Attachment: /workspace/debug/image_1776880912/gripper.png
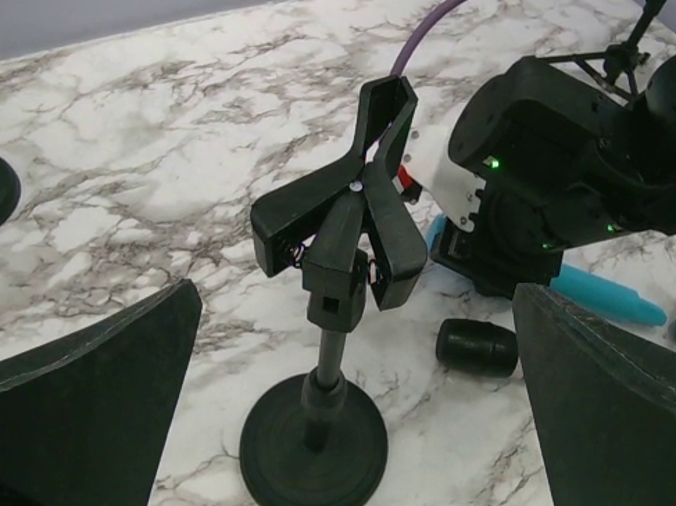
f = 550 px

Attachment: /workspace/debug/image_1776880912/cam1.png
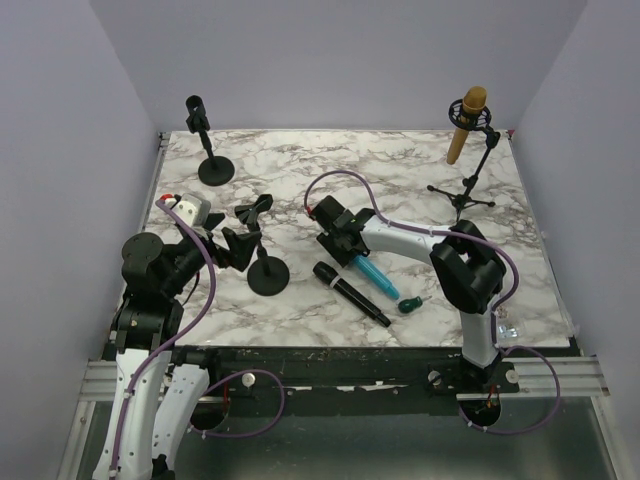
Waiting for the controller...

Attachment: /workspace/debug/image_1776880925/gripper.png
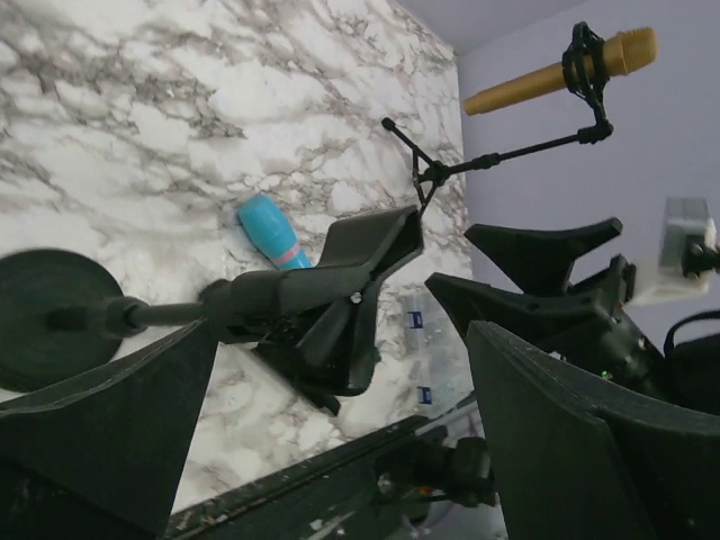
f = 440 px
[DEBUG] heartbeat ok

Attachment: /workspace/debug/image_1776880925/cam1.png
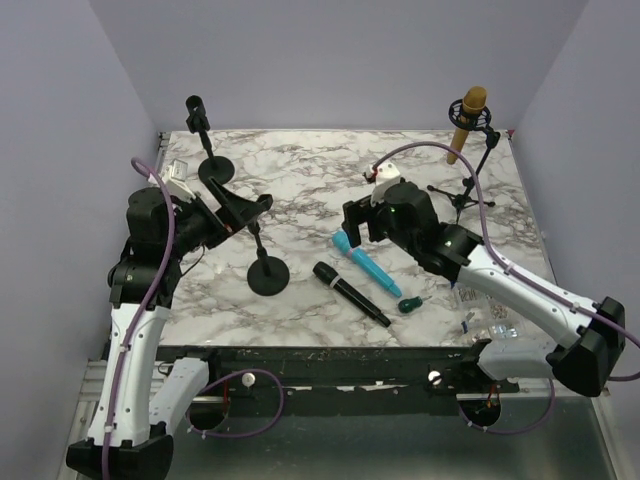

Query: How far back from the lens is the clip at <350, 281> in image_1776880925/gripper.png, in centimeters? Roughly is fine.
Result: 14
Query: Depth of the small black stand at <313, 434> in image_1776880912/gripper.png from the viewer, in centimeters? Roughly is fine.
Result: 38
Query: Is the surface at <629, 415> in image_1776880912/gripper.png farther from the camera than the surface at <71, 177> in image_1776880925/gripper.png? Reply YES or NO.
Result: NO
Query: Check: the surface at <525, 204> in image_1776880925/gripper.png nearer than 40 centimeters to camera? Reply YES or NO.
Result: NO
